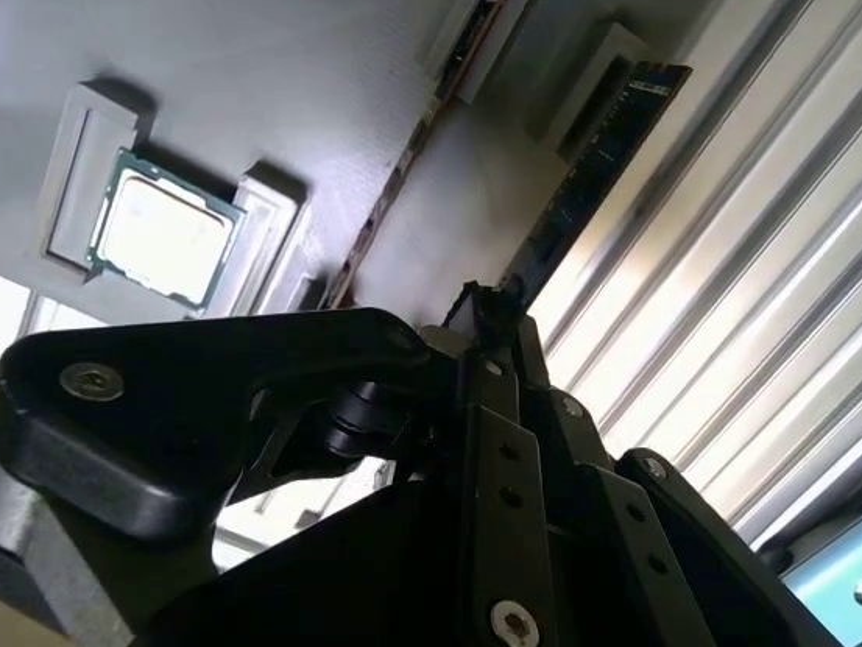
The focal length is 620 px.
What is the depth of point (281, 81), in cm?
17.4
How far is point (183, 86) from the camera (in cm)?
17.3
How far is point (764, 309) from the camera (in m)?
0.220
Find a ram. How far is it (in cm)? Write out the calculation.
Pixel: (591, 180)
Opposite edges: (520, 279), (663, 64)
Size in pixels = √((663 - 520)² + (279 - 64)²) = 258 px
True size ≈ 5.8 cm
Depth = focal length · true size / size in pixels = 620 · 5.8 / 258 = 13.9 cm
